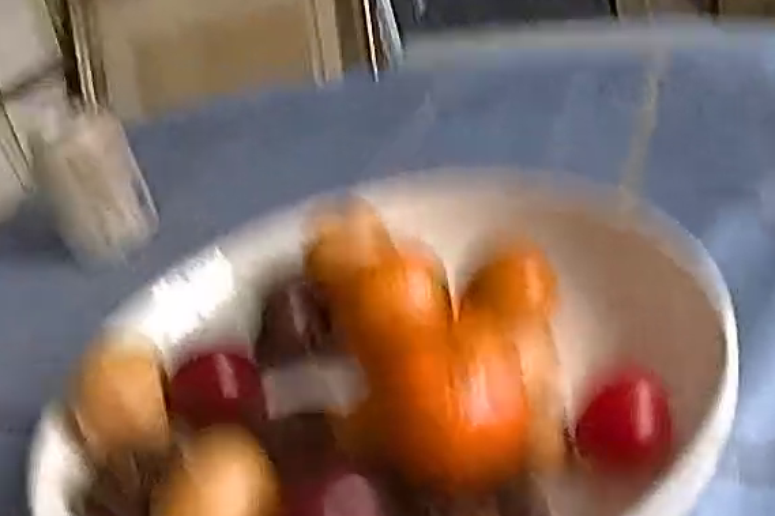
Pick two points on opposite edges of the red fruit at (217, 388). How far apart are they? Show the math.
True span ~ 3.6 cm
Opposite edges: (168, 388), (263, 388)
Apparent span = 263 - 168 = 95 px
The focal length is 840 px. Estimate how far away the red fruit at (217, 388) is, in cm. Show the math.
Depth = focal length * true span / apparent span = 840 * 3.6 / 95 = 31.8 cm
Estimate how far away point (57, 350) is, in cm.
42.6
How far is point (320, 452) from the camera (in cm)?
26.2
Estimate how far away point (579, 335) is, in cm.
32.1
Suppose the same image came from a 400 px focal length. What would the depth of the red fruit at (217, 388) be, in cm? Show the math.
Depth = focal length * true span / apparent span = 400 * 3.6 / 95 = 15.2 cm
